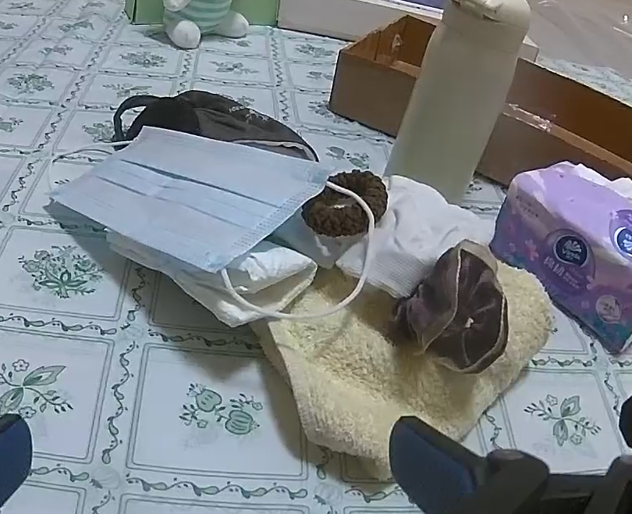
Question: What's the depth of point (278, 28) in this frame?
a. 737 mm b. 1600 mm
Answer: a. 737 mm

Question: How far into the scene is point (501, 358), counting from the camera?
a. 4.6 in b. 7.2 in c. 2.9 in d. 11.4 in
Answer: d. 11.4 in

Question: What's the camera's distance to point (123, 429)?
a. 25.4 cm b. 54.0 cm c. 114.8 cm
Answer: a. 25.4 cm

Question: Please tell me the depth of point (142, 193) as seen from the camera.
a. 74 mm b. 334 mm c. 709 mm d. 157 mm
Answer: b. 334 mm

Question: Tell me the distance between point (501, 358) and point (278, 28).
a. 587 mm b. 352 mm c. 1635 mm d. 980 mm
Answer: a. 587 mm

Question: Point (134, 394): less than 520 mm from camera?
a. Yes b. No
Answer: a. Yes

